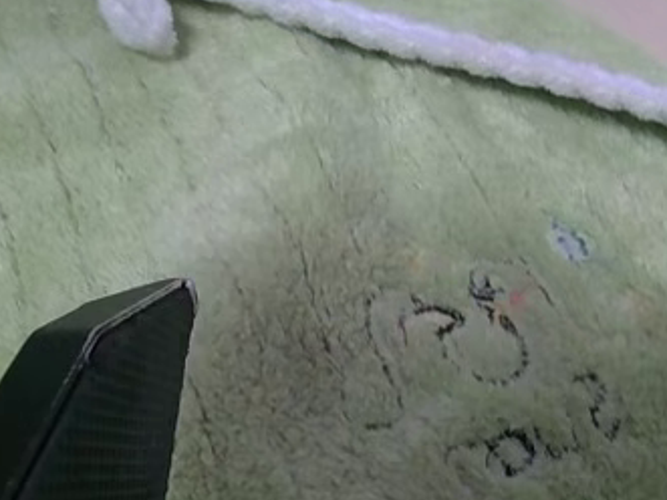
From the camera's viewpoint, is the point at (x=202, y=192) closer in than the point at (x=281, y=67)?
Answer:
yes
Estimate depth: the point at (x=123, y=337). Answer in cm. Number only.
Answer:
8.1
depth check: the point at (x=200, y=412) vs the point at (x=146, y=146), which is farther
Answer:
point at (x=146, y=146)
Depth to the point at (x=448, y=216), please. Answer in cm. Number only.
Answer:
16.3
